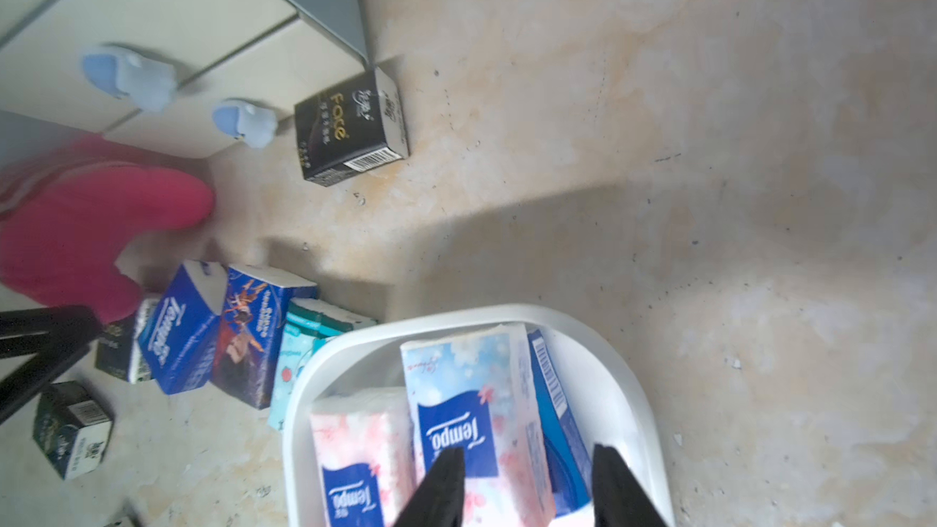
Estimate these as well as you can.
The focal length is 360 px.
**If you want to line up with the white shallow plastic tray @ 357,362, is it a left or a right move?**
left

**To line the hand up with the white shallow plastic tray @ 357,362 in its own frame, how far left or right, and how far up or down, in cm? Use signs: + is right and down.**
-7.3, 2.4

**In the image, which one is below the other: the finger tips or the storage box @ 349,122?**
the finger tips

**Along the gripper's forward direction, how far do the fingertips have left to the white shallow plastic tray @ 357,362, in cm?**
6.6

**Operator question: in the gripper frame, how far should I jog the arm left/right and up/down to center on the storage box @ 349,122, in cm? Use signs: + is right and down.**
-9.5, -6.4

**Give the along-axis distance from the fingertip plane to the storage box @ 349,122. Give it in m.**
0.154

